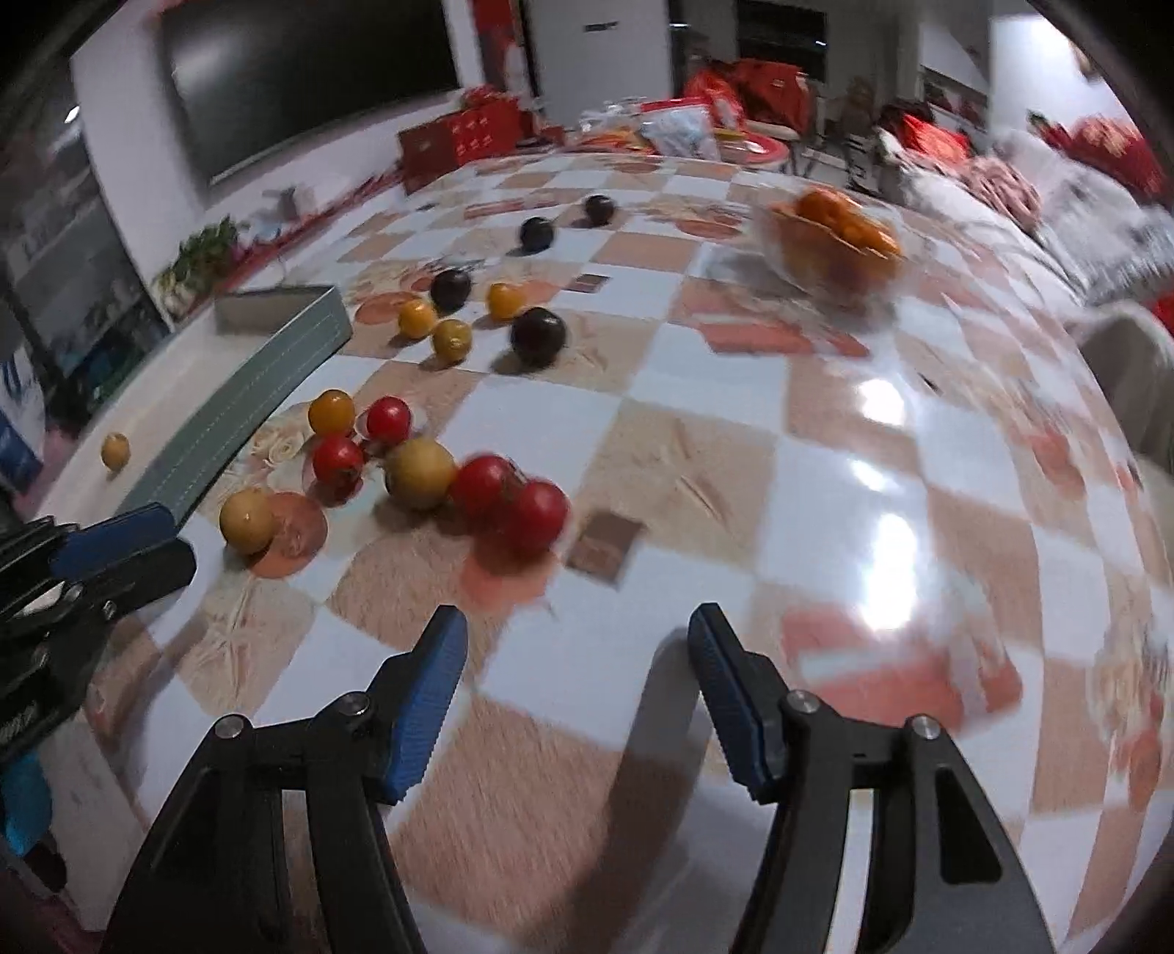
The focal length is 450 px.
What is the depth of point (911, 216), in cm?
32.7
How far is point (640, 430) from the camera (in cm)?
16.9
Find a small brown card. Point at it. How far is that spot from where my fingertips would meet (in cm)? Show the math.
Where the fingertips would meet: pixel (580, 626), depth ~ 12.9 cm
Small brown card: pixel (607, 537), depth ~ 14.4 cm
Forward = object depth - fingertip depth = 14.4 - 12.9 = 1.5 cm
Right of the fingertips ~ 0.9 cm
Down from the fingertips ~ -2.5 cm
Straight-line distance = sqrt(forward**2 + right**2 + down**2) = sqrt(1.5**2 + 0.9**2 + (-2.5)**2) = 3.1 cm
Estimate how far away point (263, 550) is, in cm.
15.5
